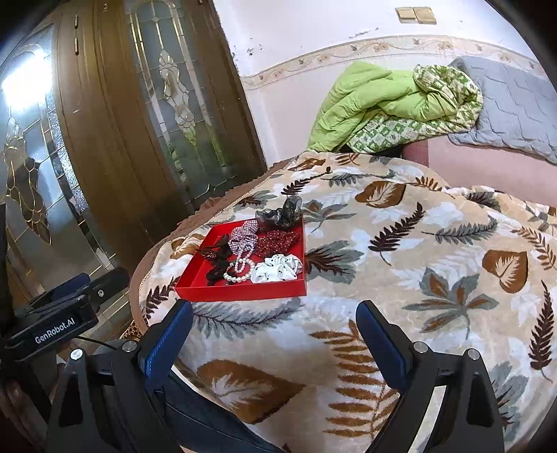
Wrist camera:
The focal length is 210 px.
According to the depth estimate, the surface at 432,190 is 431 millimeters from the camera.
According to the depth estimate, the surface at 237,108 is 1064 millimeters from the camera.
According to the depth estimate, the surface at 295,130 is 1115 millimeters from the camera.
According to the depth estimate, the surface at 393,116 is 583 millimeters from the camera.
